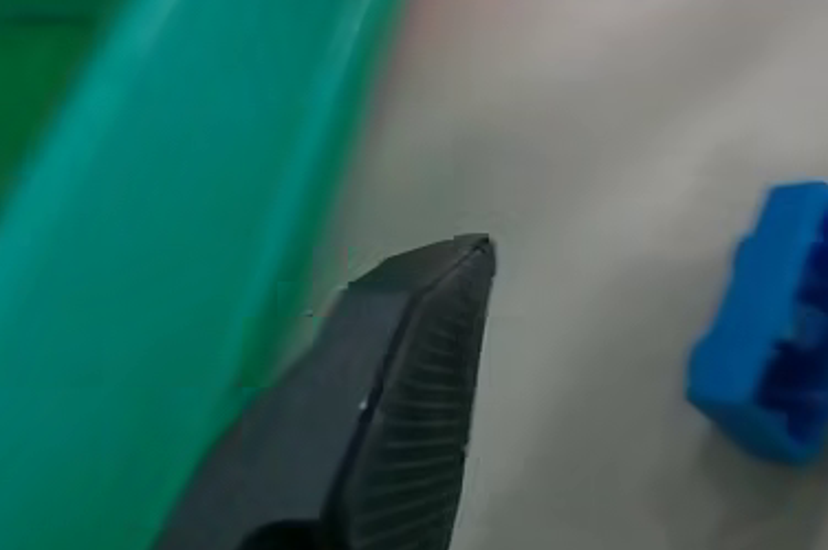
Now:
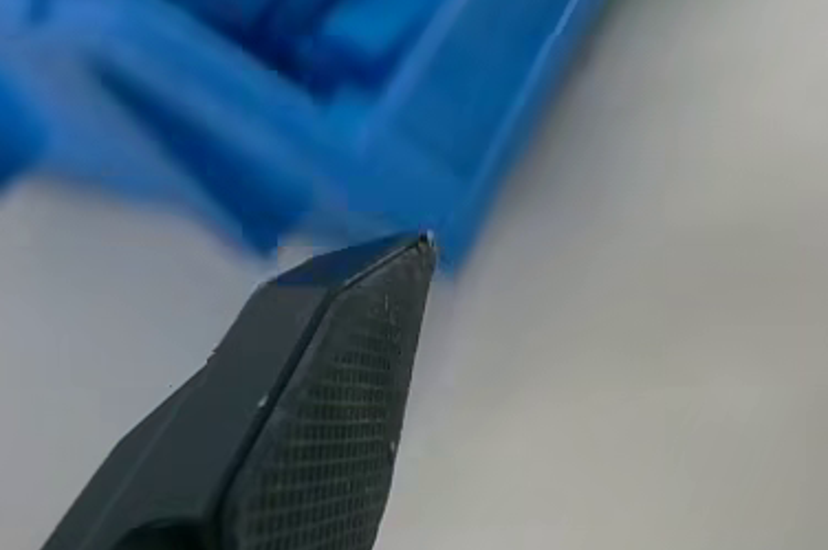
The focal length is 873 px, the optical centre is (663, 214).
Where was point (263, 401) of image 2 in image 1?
on the gripper
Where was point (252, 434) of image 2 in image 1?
on the gripper
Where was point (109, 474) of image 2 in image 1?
on the gripper
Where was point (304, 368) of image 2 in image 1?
on the gripper
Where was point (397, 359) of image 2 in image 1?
on the gripper
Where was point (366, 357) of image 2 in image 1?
on the gripper
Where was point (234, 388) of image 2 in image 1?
on the gripper
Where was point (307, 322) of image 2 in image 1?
on the gripper
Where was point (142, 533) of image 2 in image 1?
on the gripper
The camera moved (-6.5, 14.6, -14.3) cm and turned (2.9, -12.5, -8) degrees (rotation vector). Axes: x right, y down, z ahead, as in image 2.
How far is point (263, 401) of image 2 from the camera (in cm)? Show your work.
Match in image 1: it moves with the camera, so can't triangulate
Depth by eye ≈ 6.3 cm
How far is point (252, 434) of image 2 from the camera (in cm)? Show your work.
Match in image 1: it moves with the camera, so can't triangulate
Depth by eye ≈ 6.0 cm
